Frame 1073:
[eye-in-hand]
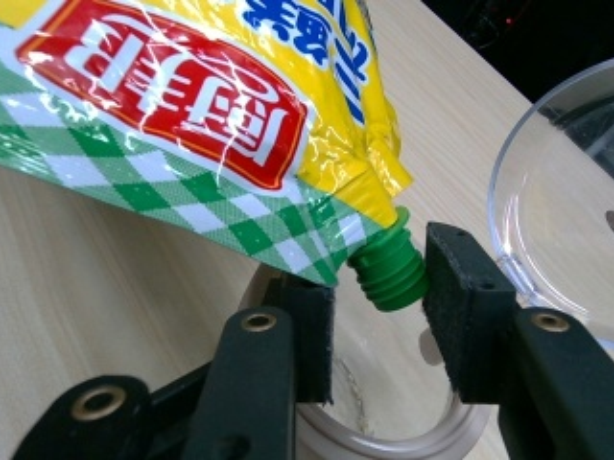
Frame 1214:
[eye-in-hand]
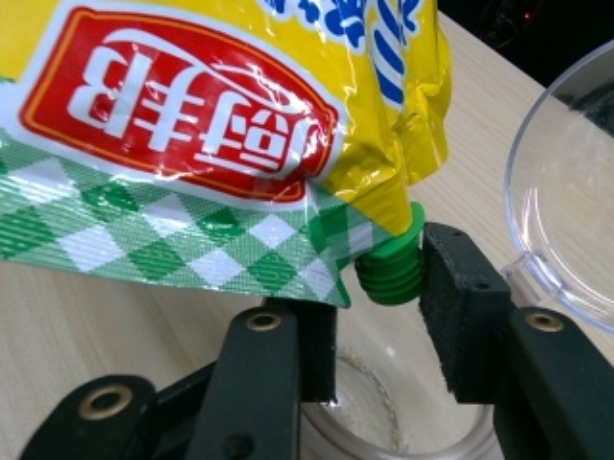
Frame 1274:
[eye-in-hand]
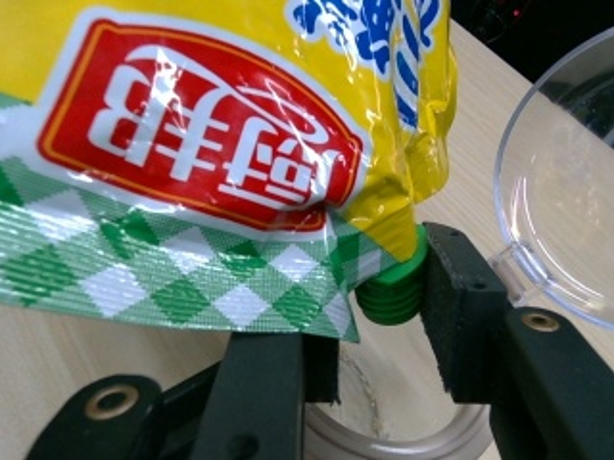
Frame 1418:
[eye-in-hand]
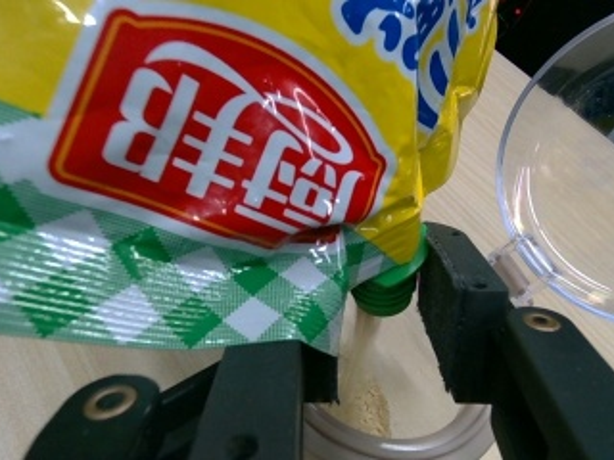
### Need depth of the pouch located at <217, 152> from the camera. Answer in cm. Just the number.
6.3

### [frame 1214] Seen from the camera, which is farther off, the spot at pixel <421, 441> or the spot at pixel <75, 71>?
spot at pixel <421, 441>

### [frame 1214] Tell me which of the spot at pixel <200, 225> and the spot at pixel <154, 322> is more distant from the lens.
spot at pixel <154, 322>

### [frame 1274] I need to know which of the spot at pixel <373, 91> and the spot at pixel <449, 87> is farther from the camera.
spot at pixel <449, 87>

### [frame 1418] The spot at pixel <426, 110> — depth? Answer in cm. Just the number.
9.9

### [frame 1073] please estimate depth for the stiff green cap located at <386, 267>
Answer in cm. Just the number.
10.2

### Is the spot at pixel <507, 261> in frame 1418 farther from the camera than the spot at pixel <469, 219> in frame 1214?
no

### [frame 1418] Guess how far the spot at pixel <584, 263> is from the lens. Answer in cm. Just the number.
11.4

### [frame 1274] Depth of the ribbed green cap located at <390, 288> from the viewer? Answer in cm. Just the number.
8.7

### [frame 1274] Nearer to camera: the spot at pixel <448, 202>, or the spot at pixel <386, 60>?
spot at pixel <386, 60>

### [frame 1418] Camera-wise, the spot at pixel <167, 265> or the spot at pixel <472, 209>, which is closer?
spot at pixel <167, 265>

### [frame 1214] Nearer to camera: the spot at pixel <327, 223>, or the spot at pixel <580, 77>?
spot at pixel <327, 223>

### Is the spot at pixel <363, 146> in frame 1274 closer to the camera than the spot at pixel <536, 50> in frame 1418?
yes

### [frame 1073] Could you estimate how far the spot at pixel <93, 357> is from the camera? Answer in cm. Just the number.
18.0

